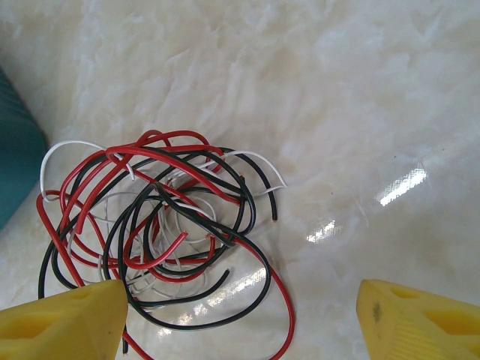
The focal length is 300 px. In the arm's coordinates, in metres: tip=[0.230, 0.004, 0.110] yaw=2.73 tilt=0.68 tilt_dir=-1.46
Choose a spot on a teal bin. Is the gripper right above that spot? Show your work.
Teal bin: pixel (22, 142)
Going straight down, the gripper lands at: (301, 257)
Offset right in the image ≈ -0.228 m
Offset up in the image ≈ 0.090 m
Image right, in the arm's axes = (cos(yaw), sin(yaw)) = (cos(2.73), sin(2.73)) = (-0.916, 0.400)
Image up, in the arm's axes = (-sin(yaw), cos(yaw)) = (-0.400, -0.916)
Move = offset right · image right + offset up · image up = -0.228 · (-0.916, 0.400) + 0.090 · (-0.400, -0.916) = (0.173, -0.174) m
Target = tip + move = (0.230, 0.004) + (0.173, -0.174) = (0.403, -0.170) m
Length of the move = √(0.173² + (-0.174)²) = 0.245 m
Lined up (within 0.02 m)? 0.245 ≥ 0.02, so no
